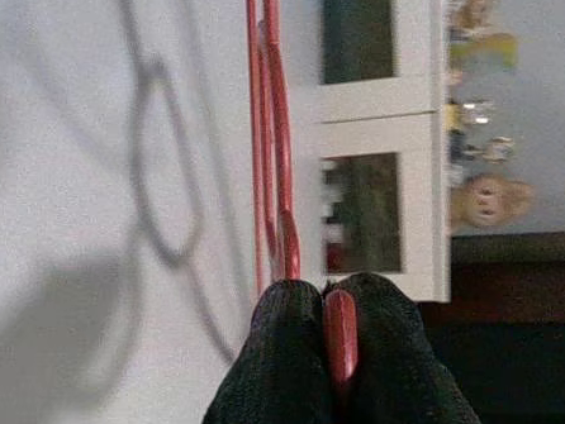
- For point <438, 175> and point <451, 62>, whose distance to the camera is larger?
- Point <451, 62>
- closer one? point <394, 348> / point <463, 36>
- Point <394, 348>
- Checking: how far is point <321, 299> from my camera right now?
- 86 mm
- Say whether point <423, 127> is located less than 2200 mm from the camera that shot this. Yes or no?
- Yes
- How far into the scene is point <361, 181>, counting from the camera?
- 938 mm
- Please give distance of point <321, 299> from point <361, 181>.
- 865 mm
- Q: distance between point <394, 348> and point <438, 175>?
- 881 mm
